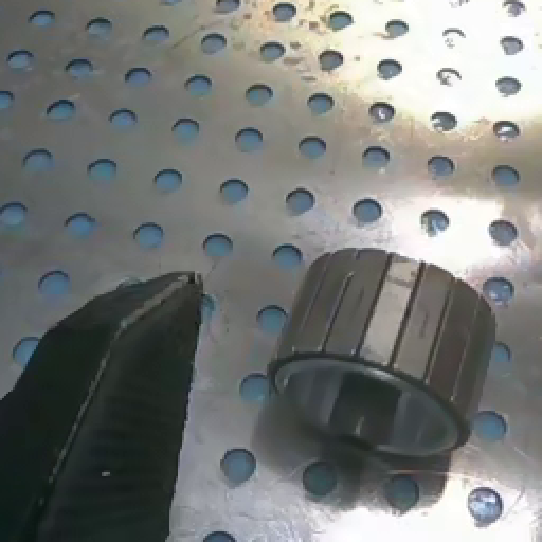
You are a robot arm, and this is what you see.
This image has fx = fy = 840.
> Could you tell me the width of the metal roller @ (380,360)?
approx. 3.3 centimetres
> What's the range from the camera to the metal roller @ (380,360)?
approx. 12.6 centimetres
